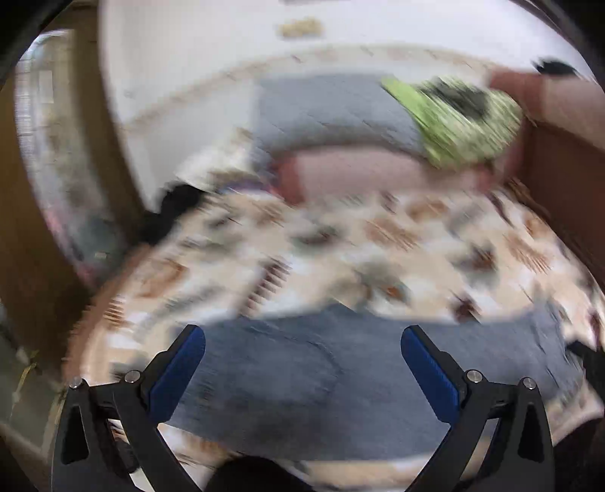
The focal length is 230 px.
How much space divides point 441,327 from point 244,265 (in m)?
0.426

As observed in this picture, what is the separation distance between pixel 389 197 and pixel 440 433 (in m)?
0.682

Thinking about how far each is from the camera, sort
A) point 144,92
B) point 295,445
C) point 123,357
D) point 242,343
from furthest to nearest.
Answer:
point 144,92
point 123,357
point 242,343
point 295,445

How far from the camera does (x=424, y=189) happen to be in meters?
0.684

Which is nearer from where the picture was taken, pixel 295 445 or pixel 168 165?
pixel 295 445

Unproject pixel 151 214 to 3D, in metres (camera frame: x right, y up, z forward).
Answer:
(-0.563, 0.170, 0.725)

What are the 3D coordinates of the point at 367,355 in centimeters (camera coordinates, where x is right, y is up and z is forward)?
(9.0, -13.0, 28.9)

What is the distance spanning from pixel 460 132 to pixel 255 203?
0.710m

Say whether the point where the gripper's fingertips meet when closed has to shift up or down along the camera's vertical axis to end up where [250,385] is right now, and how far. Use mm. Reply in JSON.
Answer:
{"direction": "down", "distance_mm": 119}

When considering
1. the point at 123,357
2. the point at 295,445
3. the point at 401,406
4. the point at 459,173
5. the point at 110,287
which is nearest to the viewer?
the point at 295,445

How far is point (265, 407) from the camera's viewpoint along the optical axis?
238 mm

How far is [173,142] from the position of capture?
975mm

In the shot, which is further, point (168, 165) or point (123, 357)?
point (168, 165)

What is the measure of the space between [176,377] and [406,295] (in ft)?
1.279

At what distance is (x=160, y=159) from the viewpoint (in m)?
1.038

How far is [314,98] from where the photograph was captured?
66.3 cm

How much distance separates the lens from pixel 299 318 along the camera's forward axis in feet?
1.182

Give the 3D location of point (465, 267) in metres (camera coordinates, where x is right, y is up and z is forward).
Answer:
(0.344, -0.015, 0.398)

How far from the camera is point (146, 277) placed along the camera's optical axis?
543mm

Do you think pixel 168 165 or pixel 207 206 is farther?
pixel 168 165

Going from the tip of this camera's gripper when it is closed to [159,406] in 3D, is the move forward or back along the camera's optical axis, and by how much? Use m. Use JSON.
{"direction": "back", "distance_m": 0.073}

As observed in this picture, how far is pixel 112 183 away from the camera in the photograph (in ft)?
2.851

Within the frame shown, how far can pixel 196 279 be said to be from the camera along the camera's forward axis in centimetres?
50.6

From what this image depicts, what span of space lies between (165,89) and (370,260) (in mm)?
1258

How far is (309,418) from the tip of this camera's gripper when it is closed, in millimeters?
182

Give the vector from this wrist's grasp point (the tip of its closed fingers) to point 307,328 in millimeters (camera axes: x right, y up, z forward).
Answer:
(10, -68, 207)

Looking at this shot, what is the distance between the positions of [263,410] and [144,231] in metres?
0.736
